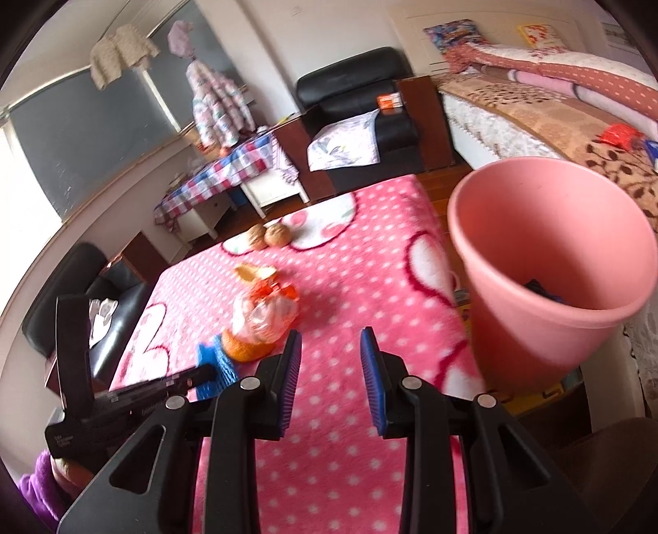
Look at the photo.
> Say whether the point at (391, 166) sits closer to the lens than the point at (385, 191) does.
Nope
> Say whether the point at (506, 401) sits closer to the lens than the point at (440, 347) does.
Nope
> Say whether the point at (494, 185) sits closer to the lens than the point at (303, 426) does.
Nope
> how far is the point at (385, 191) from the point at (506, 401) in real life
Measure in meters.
I get 0.335 meters.
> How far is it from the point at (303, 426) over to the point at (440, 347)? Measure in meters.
The distance is about 0.112 meters.
